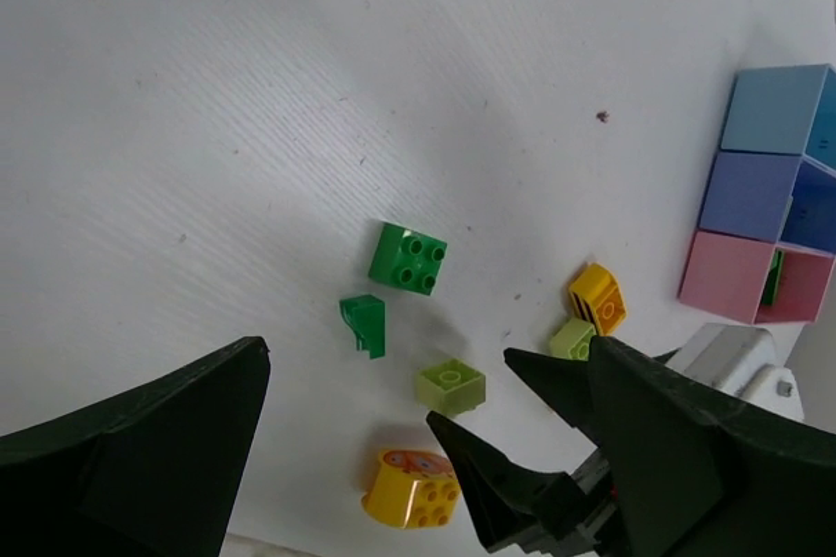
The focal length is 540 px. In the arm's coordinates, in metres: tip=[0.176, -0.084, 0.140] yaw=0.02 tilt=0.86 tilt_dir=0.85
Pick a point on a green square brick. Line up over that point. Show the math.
Green square brick: pixel (571, 339)
Where the gripper would land: (253, 256)
Offset right in the picture ≈ 0.220 m
Offset up in the picture ≈ -0.094 m
Picture right, in the arm's axes = (cos(yaw), sin(yaw)) = (cos(0.02), sin(0.02)) = (1.000, 0.020)
Picture up, in the arm's axes = (-sin(yaw), cos(yaw)) = (-0.020, 1.000)
Move = offset right · picture right + offset up · picture up = 0.220 · (1.000, 0.020) + (-0.094) · (-0.020, 1.000) = (0.222, -0.090) m
New position = tip + move = (0.176, -0.084) + (0.222, -0.090) = (0.398, -0.174) m
Distance to move = √(0.222² + (-0.090)²) = 0.240 m
Lined up before the move (within 0.02 m)? 0.240 ≥ 0.02, so no
